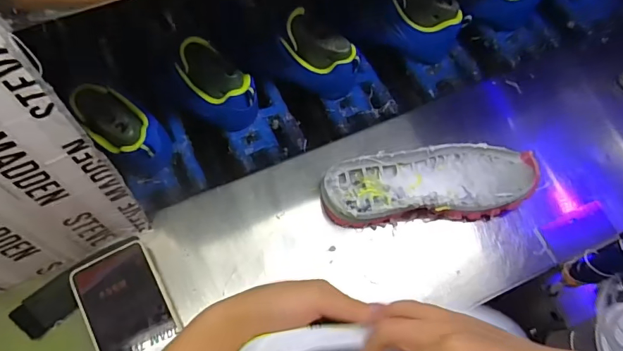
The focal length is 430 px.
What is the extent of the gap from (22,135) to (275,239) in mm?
262

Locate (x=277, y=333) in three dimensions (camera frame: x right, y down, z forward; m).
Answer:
(-0.026, 0.118, 0.324)

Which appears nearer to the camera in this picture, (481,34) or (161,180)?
(161,180)

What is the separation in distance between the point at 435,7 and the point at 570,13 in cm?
25.5

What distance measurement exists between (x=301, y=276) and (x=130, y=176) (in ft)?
0.827

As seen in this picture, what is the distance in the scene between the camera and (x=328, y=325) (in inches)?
12.86

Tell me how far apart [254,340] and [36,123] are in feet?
0.738

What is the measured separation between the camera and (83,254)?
0.468 meters

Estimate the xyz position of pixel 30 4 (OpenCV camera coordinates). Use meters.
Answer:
(-0.303, -0.184, 0.467)

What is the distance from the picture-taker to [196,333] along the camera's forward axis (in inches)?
12.57

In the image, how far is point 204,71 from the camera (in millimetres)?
526

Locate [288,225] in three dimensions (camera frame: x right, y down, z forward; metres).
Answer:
(-0.026, 0.058, 0.494)

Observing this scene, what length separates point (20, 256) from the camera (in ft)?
1.400

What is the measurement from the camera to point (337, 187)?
1.623 ft

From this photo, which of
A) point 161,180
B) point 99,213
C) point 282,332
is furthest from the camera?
point 161,180

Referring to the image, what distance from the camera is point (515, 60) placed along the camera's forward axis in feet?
2.115

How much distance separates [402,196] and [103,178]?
307mm

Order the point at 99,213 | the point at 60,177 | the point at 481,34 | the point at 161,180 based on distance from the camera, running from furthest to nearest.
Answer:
the point at 481,34
the point at 161,180
the point at 99,213
the point at 60,177

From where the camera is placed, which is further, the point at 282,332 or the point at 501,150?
the point at 501,150

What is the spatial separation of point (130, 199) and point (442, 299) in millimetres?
341

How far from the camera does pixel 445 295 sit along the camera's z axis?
0.464 metres

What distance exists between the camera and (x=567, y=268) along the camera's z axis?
0.473 metres

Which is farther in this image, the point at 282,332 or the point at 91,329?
the point at 91,329
